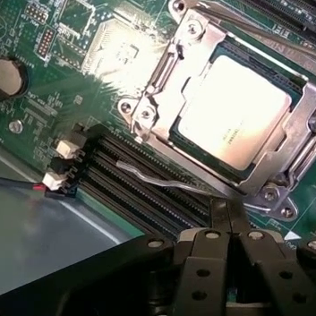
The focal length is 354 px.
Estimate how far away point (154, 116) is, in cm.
17.0
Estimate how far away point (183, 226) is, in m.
0.181
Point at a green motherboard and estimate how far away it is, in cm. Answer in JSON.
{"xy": [73, 16], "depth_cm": 17.6}
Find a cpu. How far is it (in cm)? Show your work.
Pixel: (230, 115)
Edge pixels: (209, 152), (259, 75)
Span in the image = sqrt((259 - 209)^2 + (152 - 75)^2) = 92 px
Real span ≈ 4.2 cm
Distance from the camera = focal length * real span / span in the image = 354 * 4.2 / 92 = 16.2 cm
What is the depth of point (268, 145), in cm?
15.8
